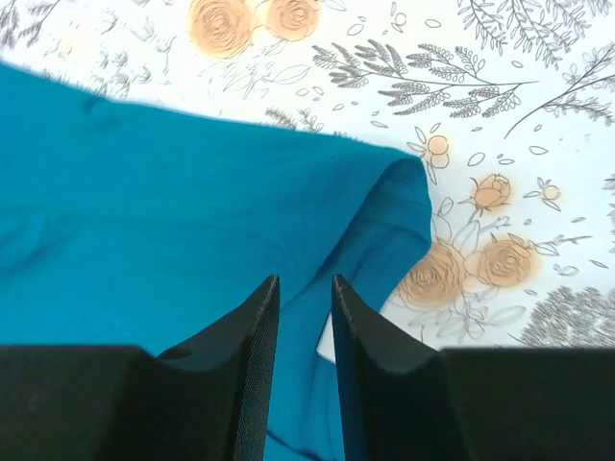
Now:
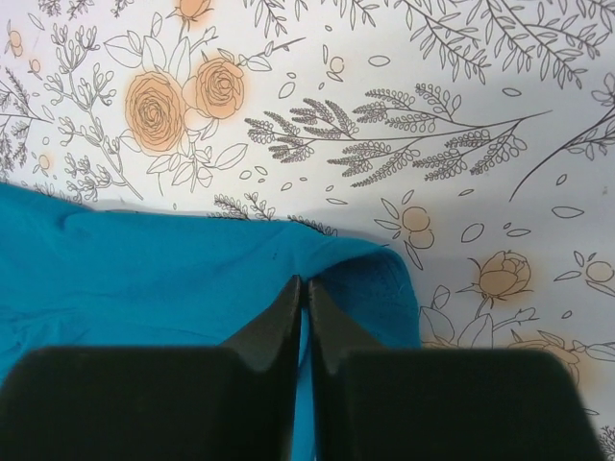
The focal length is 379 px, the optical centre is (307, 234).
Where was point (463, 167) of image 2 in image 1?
[478, 111]
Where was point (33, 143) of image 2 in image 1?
[54, 24]
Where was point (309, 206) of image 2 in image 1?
[355, 126]
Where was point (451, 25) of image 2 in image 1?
[486, 10]
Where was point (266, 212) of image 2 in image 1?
[315, 126]
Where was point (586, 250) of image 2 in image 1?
[545, 177]
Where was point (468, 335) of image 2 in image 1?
[461, 237]
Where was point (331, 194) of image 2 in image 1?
[375, 118]
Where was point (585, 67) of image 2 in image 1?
[562, 57]
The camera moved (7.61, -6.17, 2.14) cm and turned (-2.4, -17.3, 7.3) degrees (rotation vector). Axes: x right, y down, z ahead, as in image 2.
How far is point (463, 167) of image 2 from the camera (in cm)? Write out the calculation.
Same point in image 1: (478, 111)
Lens distortion: small
With the camera's turn undone = (478, 111) rotated by (2.4, 17.3, -7.3) degrees = (624, 31)
Disparity in x = 624 - 463 = 161 px
Pixels from centre = 624 - 307 = 317 px
Depth = (focal length · move right - pixels from centre · move ahead) / disparity = (379 · 7.61 - 317 · 2.14) / 161 = (2884.19 - 678.38) / 161 = 2205.81 / 161 = 13.7 cm
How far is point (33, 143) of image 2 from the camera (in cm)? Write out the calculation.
Same point in image 1: (54, 24)
Lens distortion: small
With the camera's turn undone = (54, 24) rotated by (2.4, 17.3, -7.3) degrees = (171, 58)
Disparity in x = 171 - 33 = 138 px
Pixels from centre = 171 - 307 = -136 px
Depth = (focal length · move right - pixels from centre · move ahead) / disparity = (379 · 7.61 - (-136) · 2.14) / 138 = (2884.19 - (-291.04)) / 138 = 3175.23 / 138 = 23.0 cm
